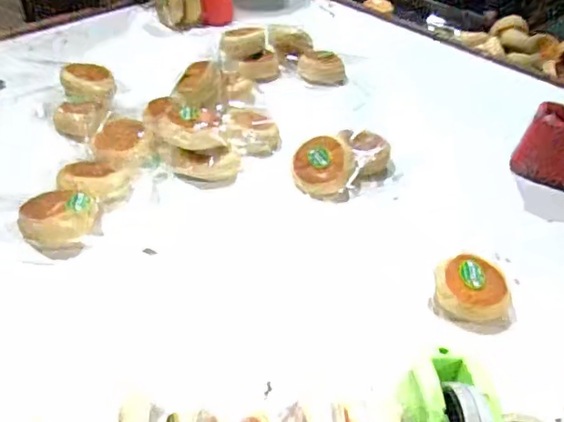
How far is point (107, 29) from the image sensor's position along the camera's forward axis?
1.19 meters

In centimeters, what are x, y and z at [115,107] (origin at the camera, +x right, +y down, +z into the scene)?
(-26.9, -16.7, 89.8)

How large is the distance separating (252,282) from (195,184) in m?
0.18

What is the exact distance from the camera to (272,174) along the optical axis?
832 millimetres

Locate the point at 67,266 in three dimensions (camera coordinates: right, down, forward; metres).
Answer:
(-0.256, 0.067, 0.668)

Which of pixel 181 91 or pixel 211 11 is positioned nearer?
pixel 181 91

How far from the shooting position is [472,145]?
89.4 centimetres

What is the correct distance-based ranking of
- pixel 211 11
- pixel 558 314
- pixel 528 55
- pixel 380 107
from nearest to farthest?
1. pixel 558 314
2. pixel 380 107
3. pixel 211 11
4. pixel 528 55

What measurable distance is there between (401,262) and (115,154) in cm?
42.4

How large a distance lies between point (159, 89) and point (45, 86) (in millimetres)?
195

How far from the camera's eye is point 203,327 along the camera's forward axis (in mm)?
634

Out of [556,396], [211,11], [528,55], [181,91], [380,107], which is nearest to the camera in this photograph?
[556,396]

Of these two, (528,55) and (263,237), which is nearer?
(263,237)

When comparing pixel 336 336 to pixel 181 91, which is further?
pixel 181 91

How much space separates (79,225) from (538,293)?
586 mm

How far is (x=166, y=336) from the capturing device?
62.1 centimetres

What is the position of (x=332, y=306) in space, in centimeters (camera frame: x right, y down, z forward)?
(6.2, 11.8, 67.5)

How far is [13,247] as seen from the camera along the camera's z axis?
2.213 feet

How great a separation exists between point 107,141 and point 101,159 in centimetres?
7.4

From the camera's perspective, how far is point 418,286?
69.7cm

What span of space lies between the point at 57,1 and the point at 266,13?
50.7 cm

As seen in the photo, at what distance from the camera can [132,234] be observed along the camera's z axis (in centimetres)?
71.3

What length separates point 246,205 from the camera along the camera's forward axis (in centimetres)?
78.0
